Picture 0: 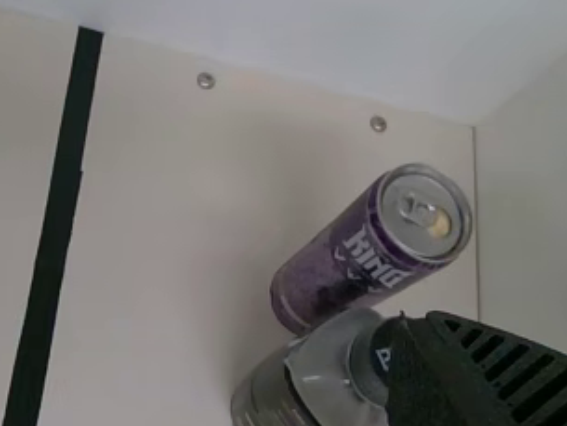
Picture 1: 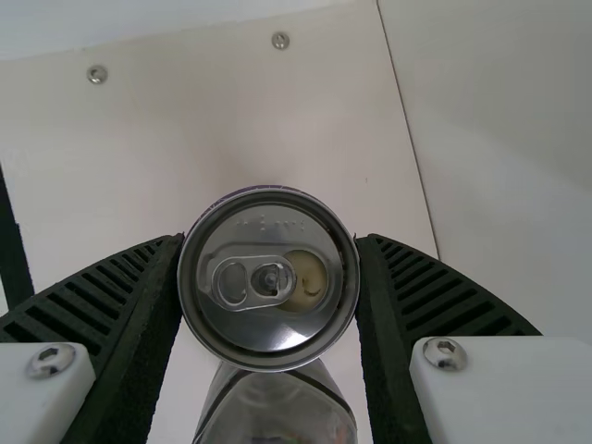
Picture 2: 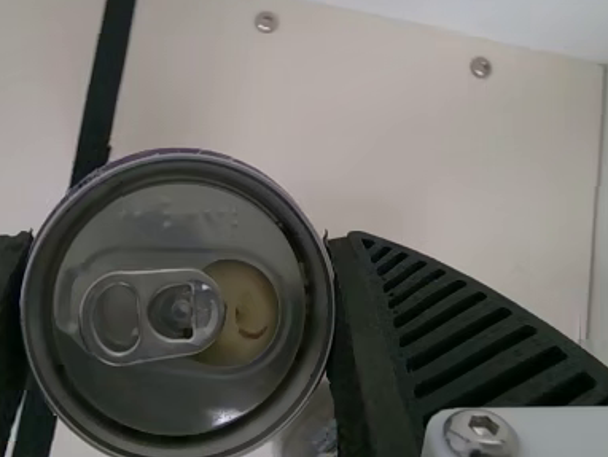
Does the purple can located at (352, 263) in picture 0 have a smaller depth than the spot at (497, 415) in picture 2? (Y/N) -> N
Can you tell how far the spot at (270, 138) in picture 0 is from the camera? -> 55.1 centimeters
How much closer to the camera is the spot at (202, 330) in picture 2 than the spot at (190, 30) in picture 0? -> 43.1 centimeters
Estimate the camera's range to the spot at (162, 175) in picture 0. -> 50.7 centimeters
